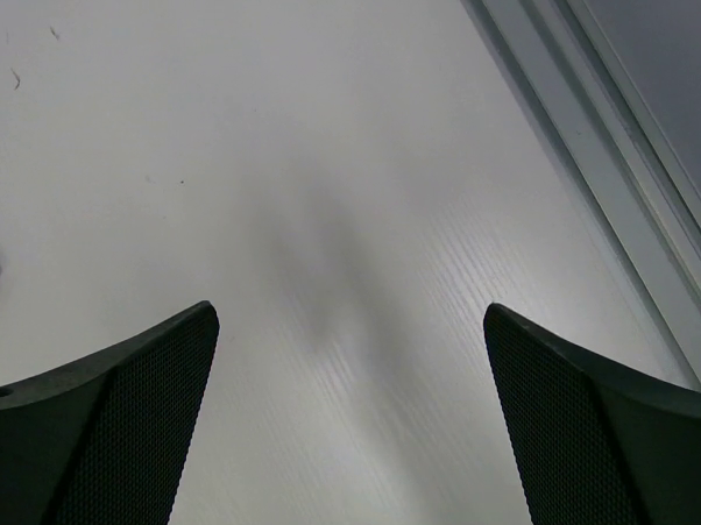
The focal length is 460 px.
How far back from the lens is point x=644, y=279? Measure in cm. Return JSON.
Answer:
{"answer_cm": 28}
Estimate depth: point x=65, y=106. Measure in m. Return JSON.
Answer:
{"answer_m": 0.31}
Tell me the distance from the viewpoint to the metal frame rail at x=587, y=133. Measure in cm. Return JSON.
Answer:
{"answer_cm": 29}
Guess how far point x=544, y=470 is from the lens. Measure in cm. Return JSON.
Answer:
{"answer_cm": 11}
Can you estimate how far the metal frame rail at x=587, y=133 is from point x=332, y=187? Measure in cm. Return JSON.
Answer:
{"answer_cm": 17}
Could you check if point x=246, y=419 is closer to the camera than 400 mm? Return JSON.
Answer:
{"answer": true}
